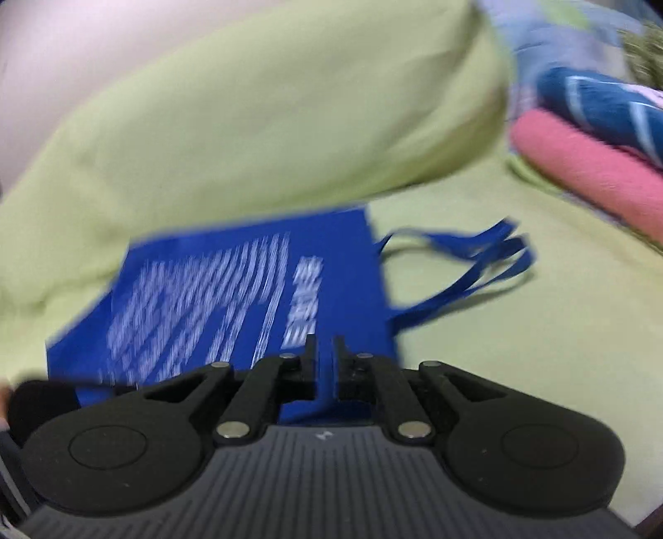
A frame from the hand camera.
(1) Depth of pixel (102, 158) minus depth of pixel (299, 72)?
(A) 7 cm
(B) 4 cm
(C) 15 cm
(D) 32 cm
Solution: (A)
(2) What is the Euclidean distance between pixel (124, 130) and pixel (533, 197)?
(A) 76 cm
(B) 164 cm
Solution: (A)
(3) What is the depth value of pixel (316, 30)?
(A) 12 cm
(B) 23 cm
(C) 7 cm
(D) 42 cm
Solution: (D)
